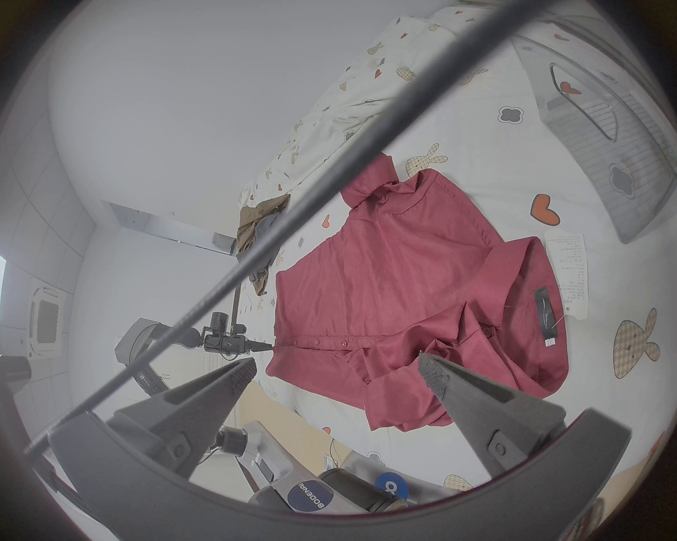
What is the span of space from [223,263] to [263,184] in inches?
110.35

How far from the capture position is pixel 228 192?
1.480 m

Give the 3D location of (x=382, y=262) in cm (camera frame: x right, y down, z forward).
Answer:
(7.7, -1.4, 31.0)

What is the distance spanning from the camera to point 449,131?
0.250 metres

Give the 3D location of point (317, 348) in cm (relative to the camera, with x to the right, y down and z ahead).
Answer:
(-4.6, 18.1, 40.2)

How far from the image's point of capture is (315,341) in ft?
1.347

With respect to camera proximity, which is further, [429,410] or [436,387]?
[429,410]

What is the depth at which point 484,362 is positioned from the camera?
0.137m

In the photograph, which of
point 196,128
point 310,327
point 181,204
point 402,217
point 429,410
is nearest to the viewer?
point 429,410

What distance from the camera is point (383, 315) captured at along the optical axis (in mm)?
287

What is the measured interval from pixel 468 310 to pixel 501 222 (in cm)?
12.3

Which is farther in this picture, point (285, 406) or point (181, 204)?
point (181, 204)

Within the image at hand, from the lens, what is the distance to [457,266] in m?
0.204

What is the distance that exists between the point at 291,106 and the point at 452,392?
1274 millimetres

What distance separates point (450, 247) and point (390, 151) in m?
0.282

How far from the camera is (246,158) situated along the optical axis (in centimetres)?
114.6

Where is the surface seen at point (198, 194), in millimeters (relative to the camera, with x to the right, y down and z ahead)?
(-1377, -750, 1455)

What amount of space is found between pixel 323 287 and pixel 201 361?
9.003ft

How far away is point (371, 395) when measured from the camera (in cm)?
21.3

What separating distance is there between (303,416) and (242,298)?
93.0 centimetres

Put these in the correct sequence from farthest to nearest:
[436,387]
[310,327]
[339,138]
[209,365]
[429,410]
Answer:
[209,365], [339,138], [310,327], [429,410], [436,387]

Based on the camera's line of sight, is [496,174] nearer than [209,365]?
Yes

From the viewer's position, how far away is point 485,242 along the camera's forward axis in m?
0.188
